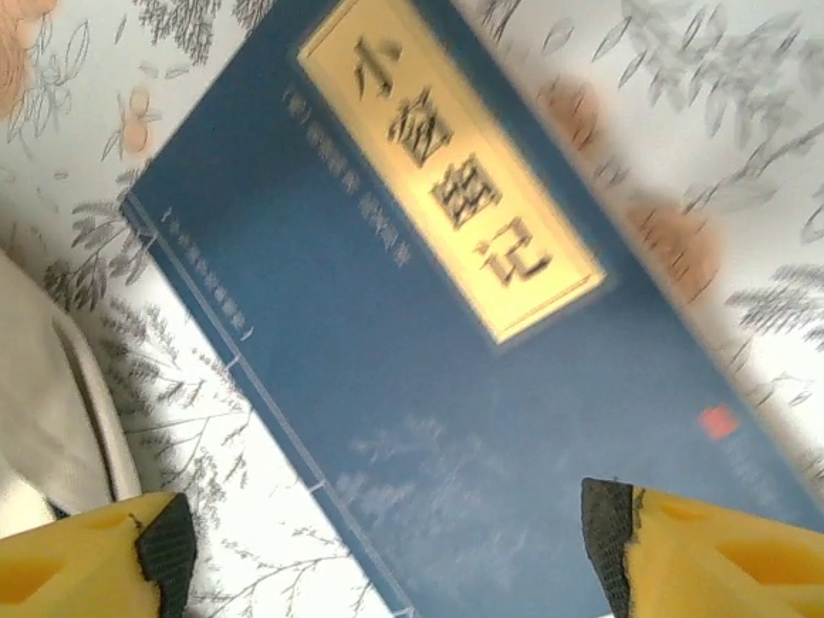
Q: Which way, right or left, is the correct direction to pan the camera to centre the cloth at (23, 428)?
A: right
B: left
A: B: left
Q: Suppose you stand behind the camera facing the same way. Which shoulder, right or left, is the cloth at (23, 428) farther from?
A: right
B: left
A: A: right
